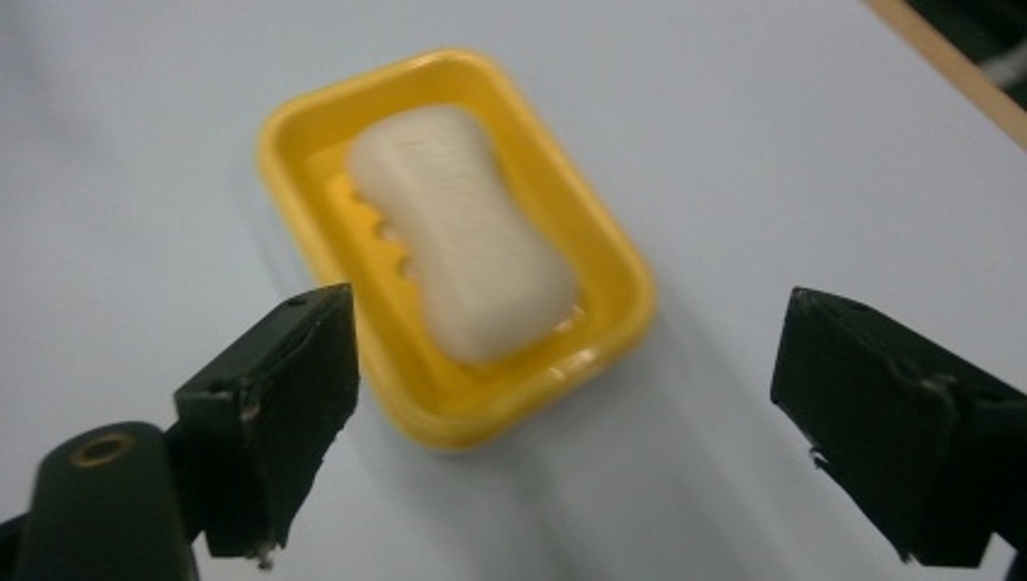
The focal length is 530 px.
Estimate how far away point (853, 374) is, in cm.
7.5
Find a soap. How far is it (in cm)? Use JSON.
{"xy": [468, 248], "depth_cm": 16.0}
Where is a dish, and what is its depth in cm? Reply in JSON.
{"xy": [606, 328], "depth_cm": 17.1}
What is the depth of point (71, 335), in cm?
17.5
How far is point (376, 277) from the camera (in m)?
0.18
